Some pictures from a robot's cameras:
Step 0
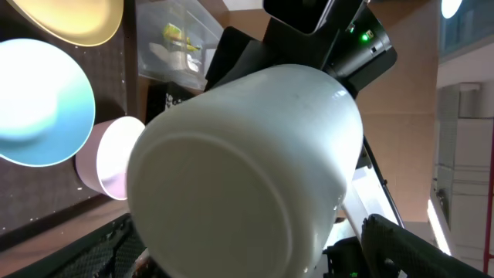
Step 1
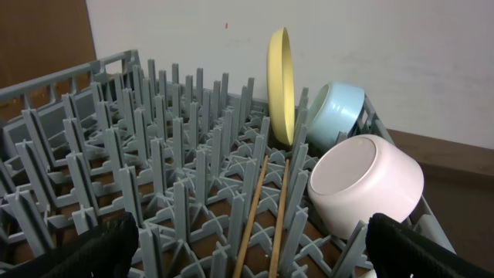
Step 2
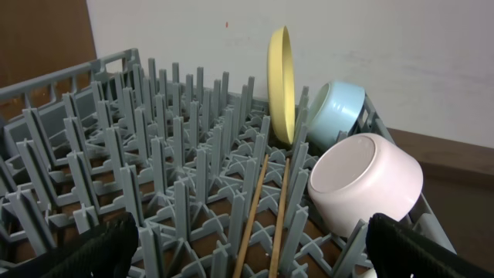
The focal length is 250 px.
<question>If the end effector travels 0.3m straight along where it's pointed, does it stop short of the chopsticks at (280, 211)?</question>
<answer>no</answer>
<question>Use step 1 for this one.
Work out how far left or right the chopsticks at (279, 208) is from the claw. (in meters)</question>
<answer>right by 0.037m</answer>
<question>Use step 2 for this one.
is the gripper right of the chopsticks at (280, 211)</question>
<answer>no</answer>
